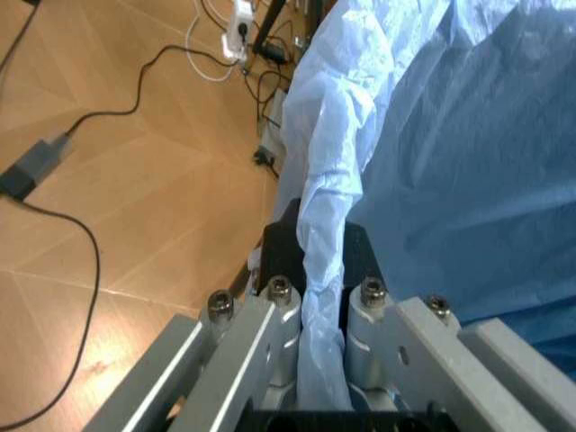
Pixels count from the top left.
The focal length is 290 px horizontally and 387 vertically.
In the depth comparison of the spot at (x=526, y=148) and the spot at (x=268, y=107), the closer one is the spot at (x=526, y=148).
The distance between the lens and the spot at (x=213, y=27) is 1.23 metres.
Measured in 3D, the distance from the spot at (x=213, y=27) to the spot at (x=178, y=42) is 0.18 metres.
The spot at (x=17, y=70) appears at a camera distance of 0.82 metres.
The spot at (x=103, y=329) appears at a camera distance of 0.71 metres.
Going straight from the spot at (x=17, y=70) to the spot at (x=71, y=283) covers 0.51 metres.
Relative to the camera, the spot at (x=178, y=42) sits at a depth of 1.12 metres.
The estimated depth of the spot at (x=71, y=283) from the camera is 0.71 metres.
